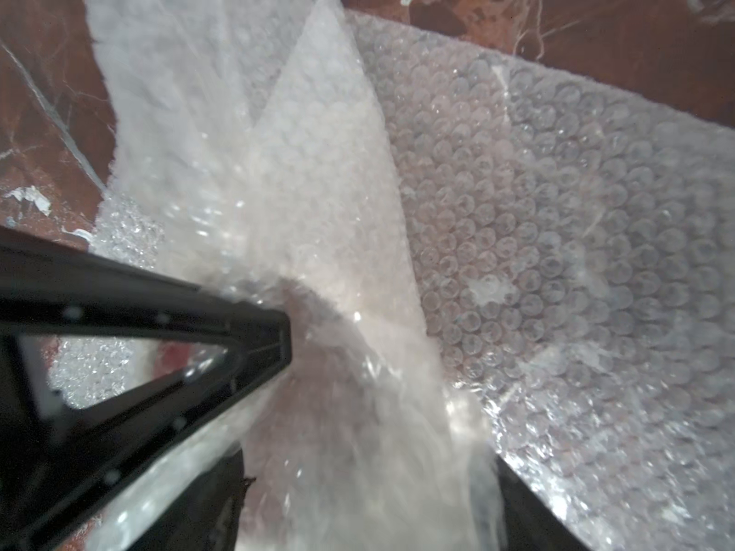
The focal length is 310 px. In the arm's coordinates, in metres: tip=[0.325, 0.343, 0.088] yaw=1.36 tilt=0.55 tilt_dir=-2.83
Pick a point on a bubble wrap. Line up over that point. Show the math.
Bubble wrap: pixel (607, 222)
Spot straight below the gripper: (397, 378)
Error right in the picture ≈ 0.096 m
Error up in the picture ≈ 0.075 m
Picture right, in the arm's axes = (cos(yaw), sin(yaw)) = (cos(1.36), sin(1.36)) = (0.209, 0.978)
Picture up, in the arm's axes = (-sin(yaw), cos(yaw)) = (-0.978, 0.209)
Move = error right · picture right + error up · picture up = 0.096 · (0.209, 0.978) + 0.075 · (-0.978, 0.209) = (-0.053, 0.110) m
Goal = tip + move = (0.325, 0.343) + (-0.053, 0.110) = (0.272, 0.453) m
Distance to move = √((-0.053)² + 0.110²) = 0.122 m
Lined up before moving (within 0.02 m)? 0.122 ≥ 0.02, so no
